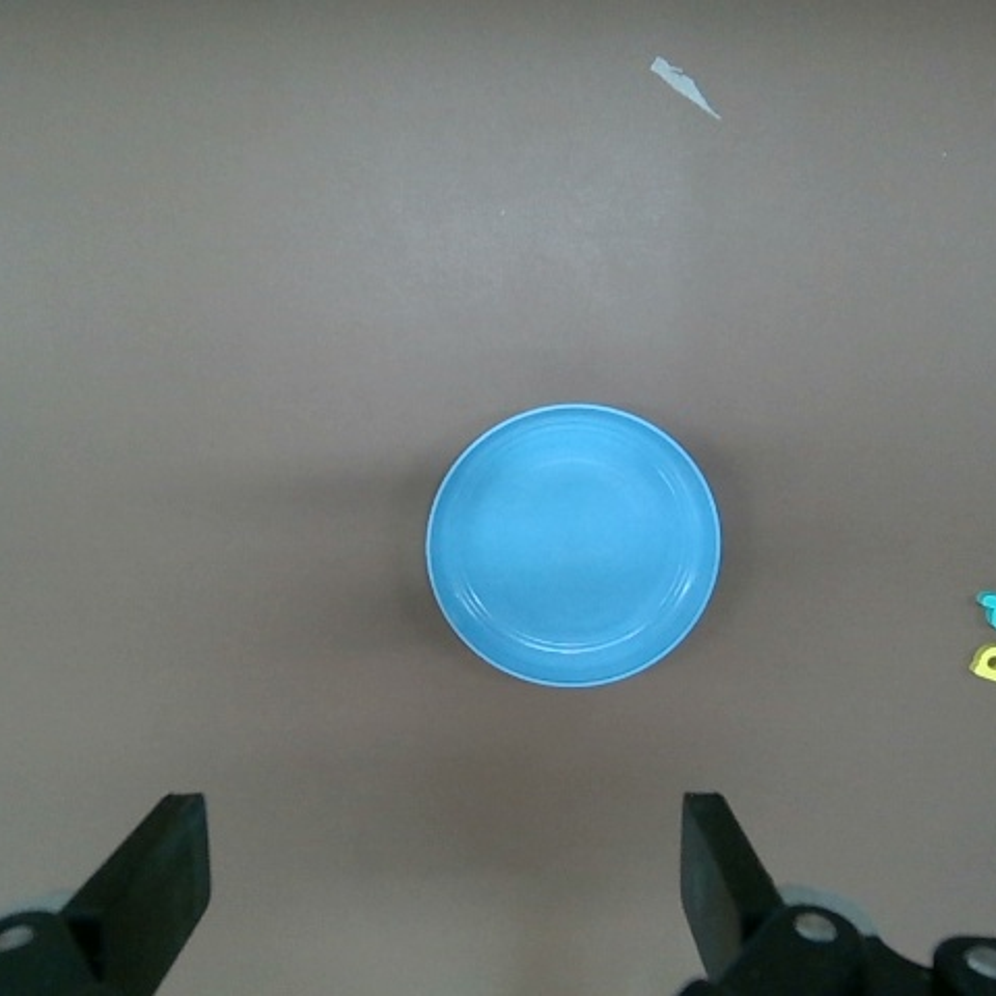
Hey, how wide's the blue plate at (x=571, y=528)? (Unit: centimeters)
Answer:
Probably around 19.5 cm.
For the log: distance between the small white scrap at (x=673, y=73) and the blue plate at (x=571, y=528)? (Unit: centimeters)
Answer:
Approximately 29.7 cm.
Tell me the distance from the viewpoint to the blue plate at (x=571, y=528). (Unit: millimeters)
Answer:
555 mm.
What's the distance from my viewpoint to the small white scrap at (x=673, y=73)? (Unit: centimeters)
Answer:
Its depth is about 49.9 cm.
